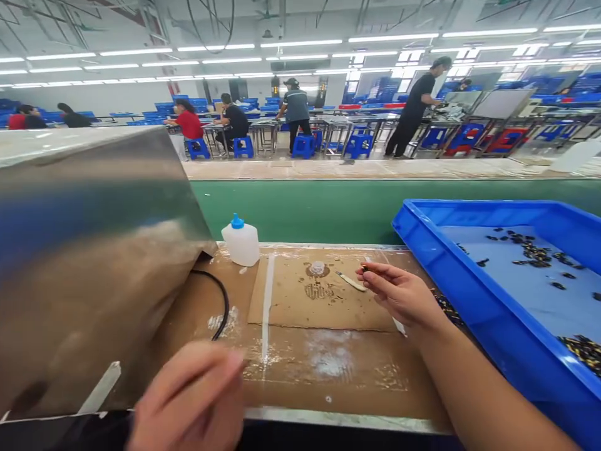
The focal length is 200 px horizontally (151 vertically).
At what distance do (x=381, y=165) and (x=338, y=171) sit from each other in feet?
1.09

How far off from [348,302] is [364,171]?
103.3 cm

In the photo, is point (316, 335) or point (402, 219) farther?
point (402, 219)

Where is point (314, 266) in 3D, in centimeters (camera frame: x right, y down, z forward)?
(3.0, 12.8, 47.4)

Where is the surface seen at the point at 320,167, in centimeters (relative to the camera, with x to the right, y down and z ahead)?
(11.0, -46.9, 122.4)

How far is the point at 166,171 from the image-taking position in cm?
29.9

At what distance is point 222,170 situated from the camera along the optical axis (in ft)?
3.84

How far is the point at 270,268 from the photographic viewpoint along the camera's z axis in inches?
19.66

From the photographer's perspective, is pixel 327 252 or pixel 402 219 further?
pixel 402 219

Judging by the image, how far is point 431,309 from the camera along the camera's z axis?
12.84 inches

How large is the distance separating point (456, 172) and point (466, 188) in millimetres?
331

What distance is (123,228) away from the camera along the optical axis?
9.98 inches

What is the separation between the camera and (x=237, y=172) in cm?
112.1

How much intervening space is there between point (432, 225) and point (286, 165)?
956 mm

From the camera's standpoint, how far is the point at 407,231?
1.993 feet

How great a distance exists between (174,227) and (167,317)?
257 mm

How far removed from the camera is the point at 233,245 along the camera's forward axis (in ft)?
1.39

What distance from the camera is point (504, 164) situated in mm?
1457

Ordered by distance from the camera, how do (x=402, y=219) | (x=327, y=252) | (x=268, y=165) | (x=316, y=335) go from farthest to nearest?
(x=268, y=165)
(x=402, y=219)
(x=327, y=252)
(x=316, y=335)

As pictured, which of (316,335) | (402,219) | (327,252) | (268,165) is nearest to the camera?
(316,335)

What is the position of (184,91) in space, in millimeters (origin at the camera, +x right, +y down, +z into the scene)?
(-3521, -5419, 5530)

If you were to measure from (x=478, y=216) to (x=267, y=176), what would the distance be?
868 mm
